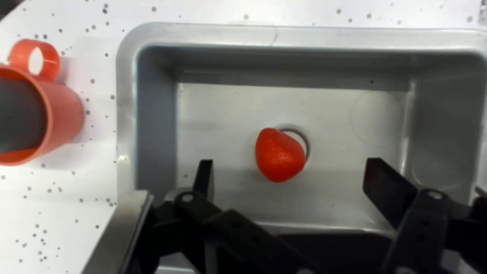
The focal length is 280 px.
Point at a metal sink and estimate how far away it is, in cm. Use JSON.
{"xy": [126, 107], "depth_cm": 19.8}
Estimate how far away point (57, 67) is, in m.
0.193
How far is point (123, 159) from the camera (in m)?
0.202
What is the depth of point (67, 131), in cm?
18.5
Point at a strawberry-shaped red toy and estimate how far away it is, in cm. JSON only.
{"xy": [278, 156], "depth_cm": 22.2}
